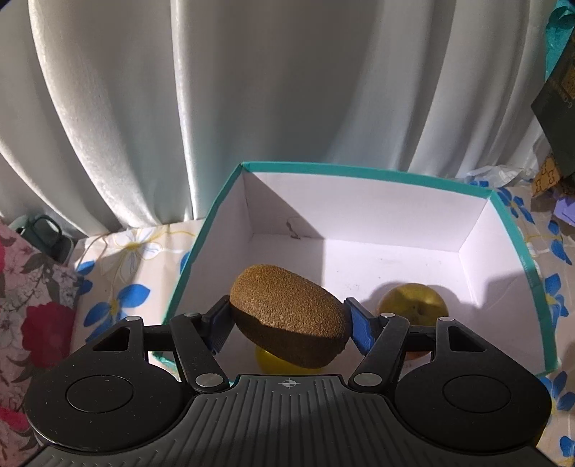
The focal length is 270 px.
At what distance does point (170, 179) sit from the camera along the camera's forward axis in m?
0.31

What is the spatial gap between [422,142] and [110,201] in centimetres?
47.3

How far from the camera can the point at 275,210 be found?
311mm

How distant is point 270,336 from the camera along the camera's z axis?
0.392ft

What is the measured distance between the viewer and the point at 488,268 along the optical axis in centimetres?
23.6

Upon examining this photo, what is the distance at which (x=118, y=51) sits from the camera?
0.18m

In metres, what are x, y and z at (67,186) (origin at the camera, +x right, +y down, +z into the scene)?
(-0.313, -0.072, 0.283)

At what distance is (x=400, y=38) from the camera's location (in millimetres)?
238

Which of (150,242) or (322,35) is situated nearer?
(322,35)

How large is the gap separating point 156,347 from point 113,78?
0.860 ft

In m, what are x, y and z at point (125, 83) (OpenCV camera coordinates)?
(-0.165, -0.157, 0.206)

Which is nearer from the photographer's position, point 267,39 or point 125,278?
point 267,39

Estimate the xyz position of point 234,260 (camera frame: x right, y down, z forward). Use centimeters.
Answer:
(-5.7, 2.5, 28.5)

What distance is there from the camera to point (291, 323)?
117mm

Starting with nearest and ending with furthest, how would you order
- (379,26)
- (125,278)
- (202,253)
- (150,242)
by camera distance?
1. (202,253)
2. (379,26)
3. (125,278)
4. (150,242)

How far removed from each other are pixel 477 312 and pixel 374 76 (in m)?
0.31

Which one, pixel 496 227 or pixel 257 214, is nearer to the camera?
pixel 496 227

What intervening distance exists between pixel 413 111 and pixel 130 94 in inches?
14.16

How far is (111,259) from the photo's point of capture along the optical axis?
1.066 feet

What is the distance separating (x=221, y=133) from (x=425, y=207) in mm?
240

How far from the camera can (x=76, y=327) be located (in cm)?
25.2

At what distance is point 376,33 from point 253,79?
16.0cm

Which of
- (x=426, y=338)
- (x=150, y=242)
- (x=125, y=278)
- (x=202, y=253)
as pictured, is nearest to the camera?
(x=426, y=338)
